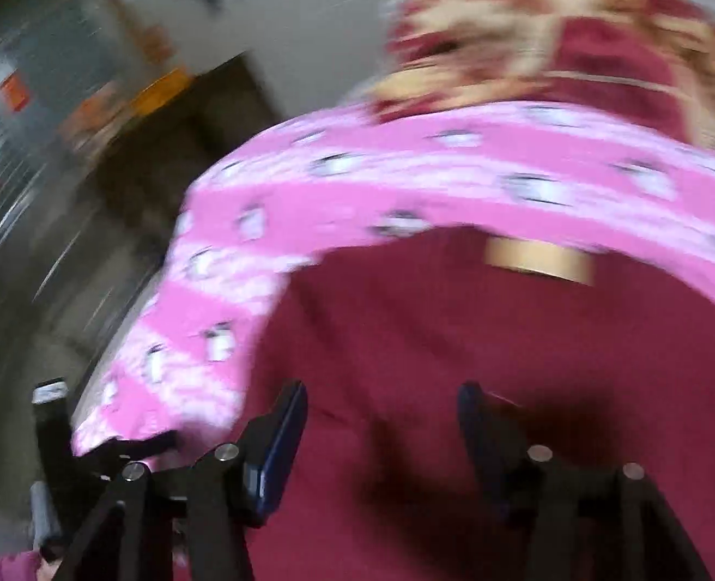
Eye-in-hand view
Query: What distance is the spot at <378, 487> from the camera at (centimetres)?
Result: It's roughly 18.0 centimetres from the lens.
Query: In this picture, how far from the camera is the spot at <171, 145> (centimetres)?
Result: Roughly 190.0 centimetres from the viewpoint.
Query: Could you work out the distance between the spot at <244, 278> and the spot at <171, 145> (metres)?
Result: Looks like 2.176 metres.
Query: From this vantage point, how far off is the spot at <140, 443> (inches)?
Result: Approximately 9.4 inches.
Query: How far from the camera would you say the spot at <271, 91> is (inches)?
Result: Its depth is about 59.5 inches.
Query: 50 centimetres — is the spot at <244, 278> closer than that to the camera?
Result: Yes
